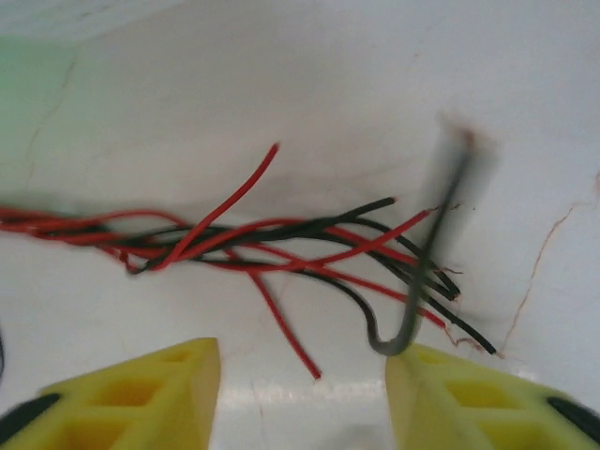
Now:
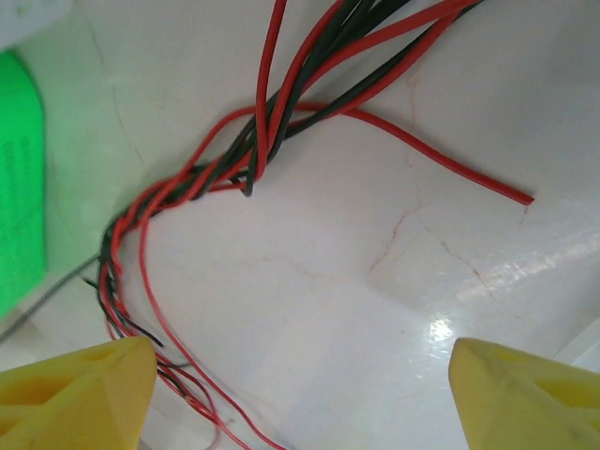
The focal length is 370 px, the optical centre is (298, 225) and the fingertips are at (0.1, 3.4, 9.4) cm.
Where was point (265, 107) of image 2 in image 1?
[200, 234]
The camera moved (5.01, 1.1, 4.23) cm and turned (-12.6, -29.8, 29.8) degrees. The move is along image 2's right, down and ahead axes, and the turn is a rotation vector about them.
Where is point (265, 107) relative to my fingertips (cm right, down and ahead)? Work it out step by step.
In image 1: (200, 234)
Lens distortion: small
With the camera's turn undone = (200, 234) rotated by (12.6, 29.8, -29.8) degrees = (385, 151)
Shift in x = 385 - 265 = 120 px
Pixels from centre = 385 - 298 = 87 px
Depth = (focal length * move right - pixels from centre * move ahead) / shift = (370 * 5.01 - 87 * 4.23) / 120 = (1853.7 - 368.01) / 120 = 1485.69 / 120 = 12.4 cm
Right of the camera = (x - centre x) * depth / focal length = (265 - 298) * 12.4 / 370 = -1.1 cm
Down from the camera = (y - centre y) * depth / focal length = (107 - 225) * 12.4 / 370 = -4.0 cm
Offset = (right, down, depth) - fingertips = (-1.1, -4.0, 12.4) - (0.1, 3.4, 9.4) = (-1.2, -7.4, 3.0) cm
Between the fingers? no
